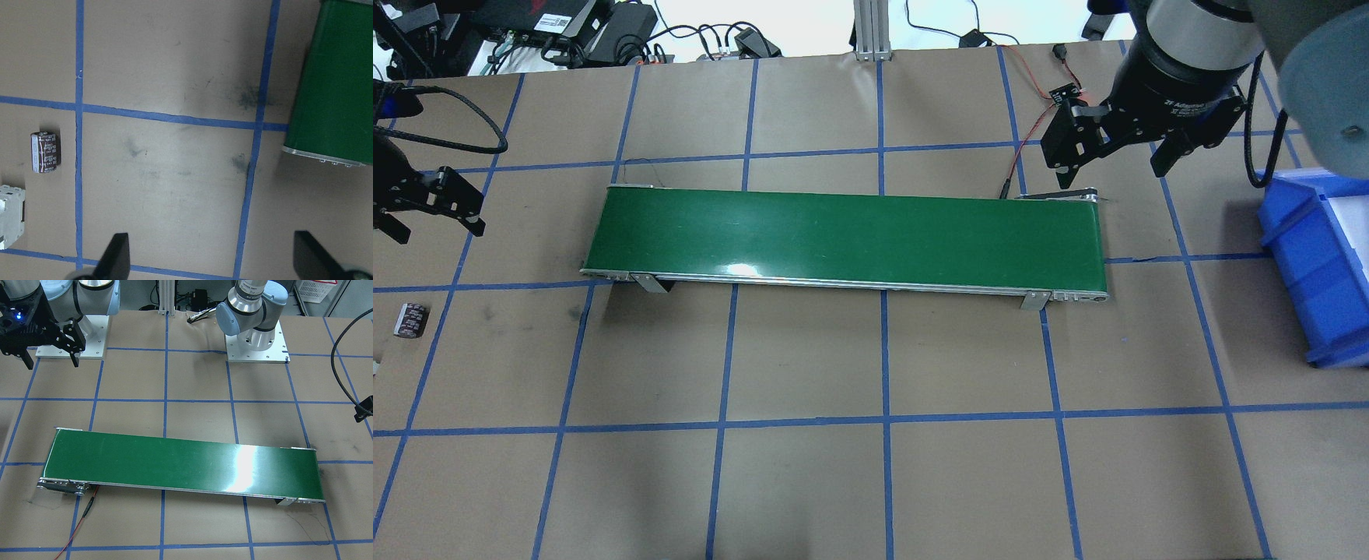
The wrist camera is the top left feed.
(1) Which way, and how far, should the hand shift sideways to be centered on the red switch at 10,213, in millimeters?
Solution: 258 mm left
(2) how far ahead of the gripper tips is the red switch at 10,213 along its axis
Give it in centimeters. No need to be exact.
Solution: 21 cm
